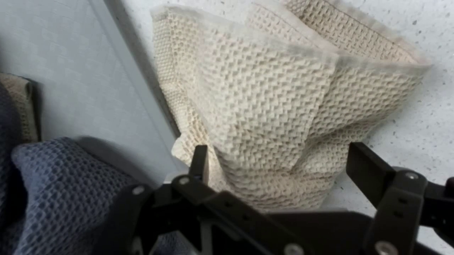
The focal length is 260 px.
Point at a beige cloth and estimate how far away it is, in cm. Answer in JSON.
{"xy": [281, 85], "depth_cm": 15.2}
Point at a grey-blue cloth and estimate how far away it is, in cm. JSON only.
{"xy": [60, 186], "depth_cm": 17.9}
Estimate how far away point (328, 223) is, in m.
0.087
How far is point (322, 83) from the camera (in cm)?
14.8
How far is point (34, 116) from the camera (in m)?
0.245
